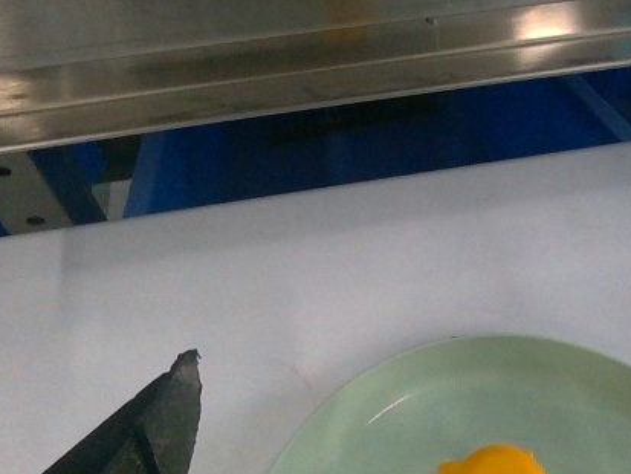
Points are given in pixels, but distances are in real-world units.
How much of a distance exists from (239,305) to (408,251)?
0.082 m

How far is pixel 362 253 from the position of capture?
0.295m

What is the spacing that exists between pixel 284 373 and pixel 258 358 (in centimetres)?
1.4

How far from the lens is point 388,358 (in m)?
0.236

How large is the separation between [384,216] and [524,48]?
4.07 inches

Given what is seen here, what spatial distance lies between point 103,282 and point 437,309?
15.7 cm

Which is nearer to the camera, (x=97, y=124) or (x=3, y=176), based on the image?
(x=97, y=124)

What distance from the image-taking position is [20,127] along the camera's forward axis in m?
0.260

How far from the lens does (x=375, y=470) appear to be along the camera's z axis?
0.221 m

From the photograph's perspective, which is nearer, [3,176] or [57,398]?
[57,398]

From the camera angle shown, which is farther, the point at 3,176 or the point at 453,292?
the point at 3,176

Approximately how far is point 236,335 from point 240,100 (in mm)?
100

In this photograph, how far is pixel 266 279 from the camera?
292mm

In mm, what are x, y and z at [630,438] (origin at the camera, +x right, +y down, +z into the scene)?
(116, 75, 215)

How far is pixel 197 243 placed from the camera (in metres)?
0.312

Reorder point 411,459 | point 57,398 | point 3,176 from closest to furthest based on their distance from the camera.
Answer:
point 411,459, point 57,398, point 3,176

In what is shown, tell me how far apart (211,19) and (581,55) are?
5.97 inches

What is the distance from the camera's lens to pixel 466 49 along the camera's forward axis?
0.252 m

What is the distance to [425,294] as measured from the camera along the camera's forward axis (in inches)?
10.83

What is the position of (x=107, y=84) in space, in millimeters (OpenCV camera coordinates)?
(-79, -59, 252)

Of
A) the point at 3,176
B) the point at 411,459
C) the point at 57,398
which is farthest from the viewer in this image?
the point at 3,176

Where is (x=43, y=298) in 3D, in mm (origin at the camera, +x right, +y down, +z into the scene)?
(-125, 29, 301)

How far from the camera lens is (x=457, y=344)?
0.237m
